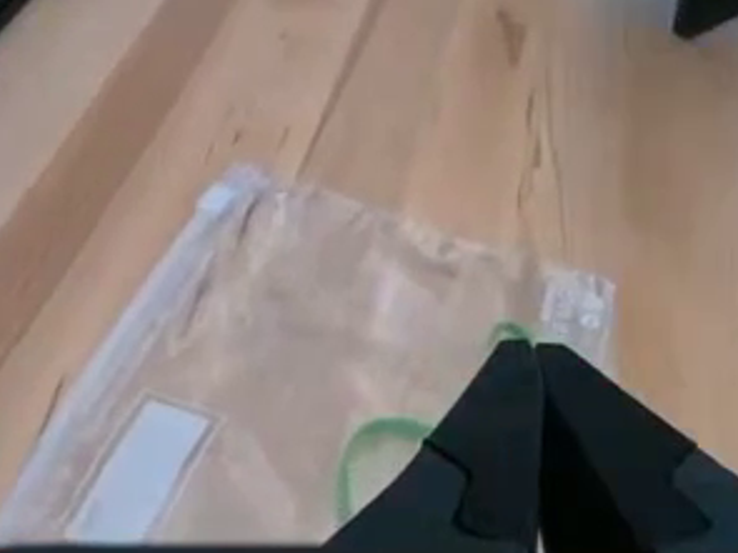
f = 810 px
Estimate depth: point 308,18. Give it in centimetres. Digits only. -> 38.6
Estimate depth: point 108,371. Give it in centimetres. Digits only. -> 26.3
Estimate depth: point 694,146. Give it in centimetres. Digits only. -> 35.8
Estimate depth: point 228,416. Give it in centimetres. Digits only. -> 25.7
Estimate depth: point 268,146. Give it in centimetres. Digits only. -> 33.1
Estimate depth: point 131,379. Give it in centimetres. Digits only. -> 26.2
